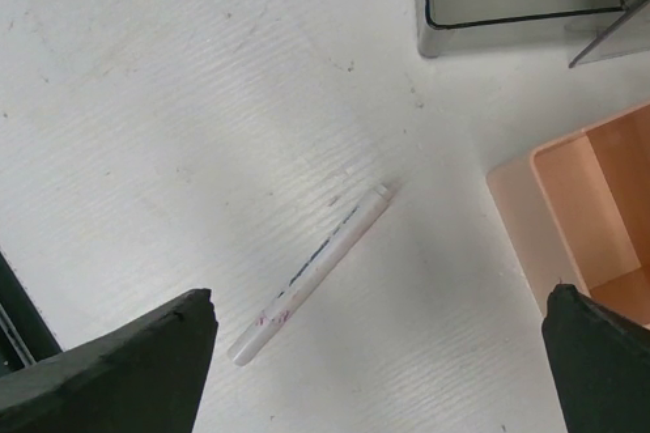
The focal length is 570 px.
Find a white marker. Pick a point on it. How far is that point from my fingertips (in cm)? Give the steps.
Where the fingertips would meet: at (379, 303), depth: about 14.9 cm
White marker: at (373, 203), depth: about 30.5 cm
Forward = object depth - fingertip depth = 30.5 - 14.9 = 15.6 cm
Right of the fingertips: about -0.5 cm
Down from the fingertips: about -3.5 cm
Straight-line distance = sqrt(forward^2 + right^2 + down^2) = sqrt(15.6^2 + (-0.5)^2 + (-3.5)^2) = 16.0 cm
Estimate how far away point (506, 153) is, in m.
0.311
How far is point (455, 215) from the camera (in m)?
0.310
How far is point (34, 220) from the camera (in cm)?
30.4
